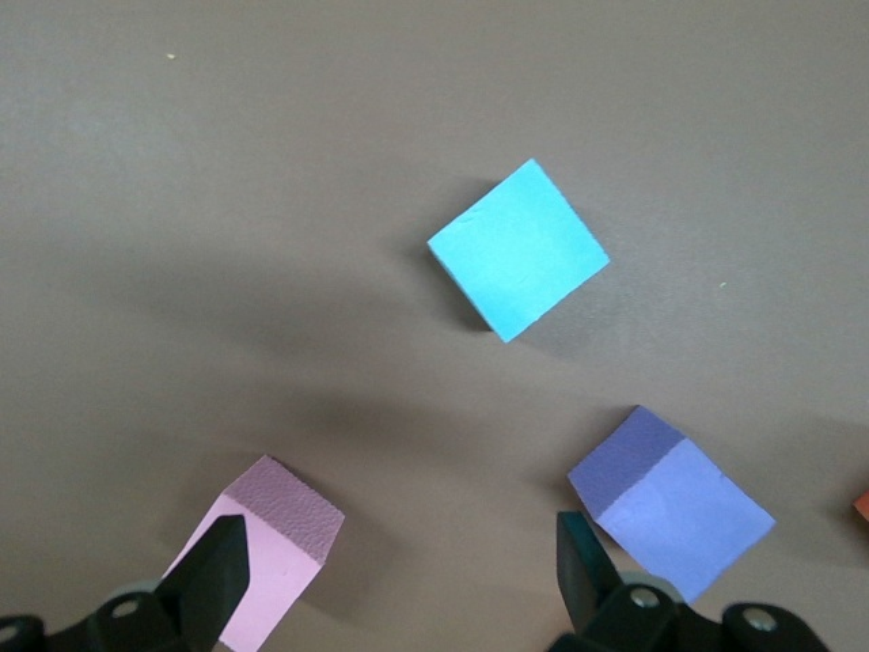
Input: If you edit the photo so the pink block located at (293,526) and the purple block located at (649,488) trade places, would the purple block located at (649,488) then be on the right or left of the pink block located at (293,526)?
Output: left
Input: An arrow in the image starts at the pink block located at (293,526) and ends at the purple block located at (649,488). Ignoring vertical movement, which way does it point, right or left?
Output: right
